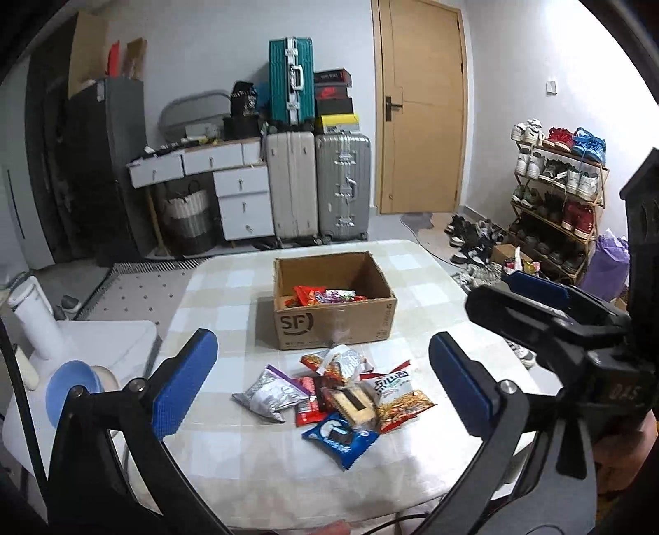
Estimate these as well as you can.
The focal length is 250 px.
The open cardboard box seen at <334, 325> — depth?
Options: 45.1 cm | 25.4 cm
45.1 cm
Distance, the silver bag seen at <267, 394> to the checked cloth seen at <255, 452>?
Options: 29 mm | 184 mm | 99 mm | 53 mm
99 mm
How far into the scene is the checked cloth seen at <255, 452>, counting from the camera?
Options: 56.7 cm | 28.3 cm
28.3 cm
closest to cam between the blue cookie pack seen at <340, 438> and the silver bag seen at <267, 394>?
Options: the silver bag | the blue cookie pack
the blue cookie pack
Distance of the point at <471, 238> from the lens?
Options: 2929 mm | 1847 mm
1847 mm
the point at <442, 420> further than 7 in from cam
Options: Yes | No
Yes
